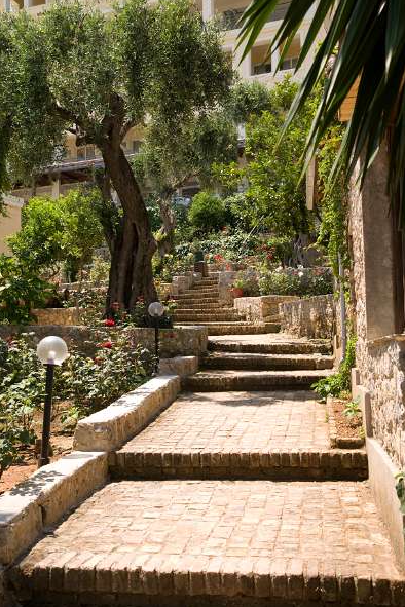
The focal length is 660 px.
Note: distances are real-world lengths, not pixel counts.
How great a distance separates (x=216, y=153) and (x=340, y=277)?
39.0 ft

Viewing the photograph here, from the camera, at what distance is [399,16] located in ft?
8.32

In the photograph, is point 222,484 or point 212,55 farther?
point 212,55

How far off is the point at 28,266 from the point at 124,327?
141 inches

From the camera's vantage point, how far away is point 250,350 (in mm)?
10985

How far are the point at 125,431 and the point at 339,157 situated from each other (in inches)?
167

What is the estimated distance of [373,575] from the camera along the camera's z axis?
3659mm

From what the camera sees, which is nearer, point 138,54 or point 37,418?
point 37,418

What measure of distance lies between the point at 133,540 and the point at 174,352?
5.86 metres

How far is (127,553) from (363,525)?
1570 mm

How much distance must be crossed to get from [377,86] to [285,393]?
624 cm

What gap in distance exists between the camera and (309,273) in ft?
54.5

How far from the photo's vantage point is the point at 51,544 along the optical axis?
4.34 meters

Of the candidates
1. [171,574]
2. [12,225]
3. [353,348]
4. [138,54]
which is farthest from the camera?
[12,225]

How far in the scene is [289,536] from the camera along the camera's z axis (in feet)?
14.1

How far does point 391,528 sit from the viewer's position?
4.11m

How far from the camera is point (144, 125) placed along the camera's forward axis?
1276 centimetres

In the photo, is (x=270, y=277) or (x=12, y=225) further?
(x=12, y=225)

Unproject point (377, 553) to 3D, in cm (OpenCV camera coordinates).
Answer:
(105, 149, 396)

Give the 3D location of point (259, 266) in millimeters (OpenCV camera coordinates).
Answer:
(1661, -1077, 19332)

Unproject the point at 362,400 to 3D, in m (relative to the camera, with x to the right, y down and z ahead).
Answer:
(1.43, 0.86, 5.94)

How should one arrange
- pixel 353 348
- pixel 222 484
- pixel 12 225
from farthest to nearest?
pixel 12 225 > pixel 353 348 > pixel 222 484

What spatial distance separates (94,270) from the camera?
21.8m
